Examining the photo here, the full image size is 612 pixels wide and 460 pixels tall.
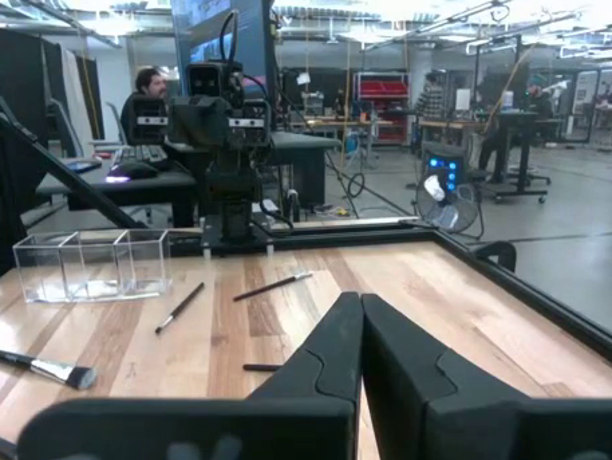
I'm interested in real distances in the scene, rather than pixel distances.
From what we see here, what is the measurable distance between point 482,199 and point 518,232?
44.45 inches

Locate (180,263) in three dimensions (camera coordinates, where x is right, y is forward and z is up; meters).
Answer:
(-0.204, 0.713, -0.055)

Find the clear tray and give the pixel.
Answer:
(93, 263)

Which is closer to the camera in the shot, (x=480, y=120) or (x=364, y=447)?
(x=364, y=447)

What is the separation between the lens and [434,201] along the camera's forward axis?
3.523 metres

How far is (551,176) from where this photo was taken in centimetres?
508.1

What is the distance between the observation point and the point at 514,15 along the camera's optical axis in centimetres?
470.9

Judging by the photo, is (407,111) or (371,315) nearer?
(371,315)

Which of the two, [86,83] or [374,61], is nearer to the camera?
[86,83]

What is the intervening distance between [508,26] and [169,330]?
5432 millimetres

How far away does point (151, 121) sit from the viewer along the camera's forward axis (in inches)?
23.19

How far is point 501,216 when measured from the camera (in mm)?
4023

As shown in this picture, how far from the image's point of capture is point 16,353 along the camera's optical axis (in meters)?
0.442

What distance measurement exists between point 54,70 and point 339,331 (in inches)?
174.10

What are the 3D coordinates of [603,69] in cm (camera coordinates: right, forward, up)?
(337.8, 481.6, 182.5)

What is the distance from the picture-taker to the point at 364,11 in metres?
4.616

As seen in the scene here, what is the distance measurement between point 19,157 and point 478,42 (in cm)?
510.6

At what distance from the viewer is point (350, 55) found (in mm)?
4736
